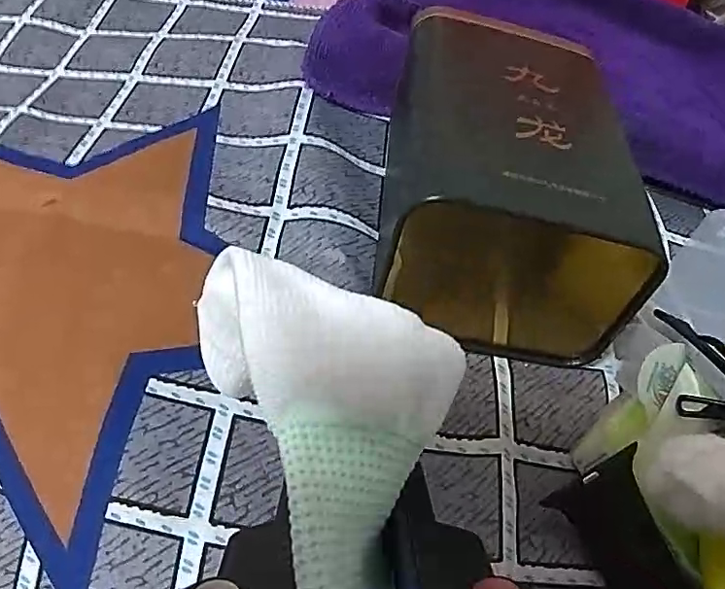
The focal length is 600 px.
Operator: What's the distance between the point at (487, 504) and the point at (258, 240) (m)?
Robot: roughly 0.116 meters
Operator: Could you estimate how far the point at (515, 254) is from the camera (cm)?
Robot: roughly 16.0 centimeters
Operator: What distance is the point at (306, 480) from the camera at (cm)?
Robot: roughly 8.8 centimeters
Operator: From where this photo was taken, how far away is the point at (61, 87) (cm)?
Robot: roughly 24.4 centimeters
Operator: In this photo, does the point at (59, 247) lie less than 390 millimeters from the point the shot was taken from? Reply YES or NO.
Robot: YES
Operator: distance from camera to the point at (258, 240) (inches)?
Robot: roughly 8.1 inches
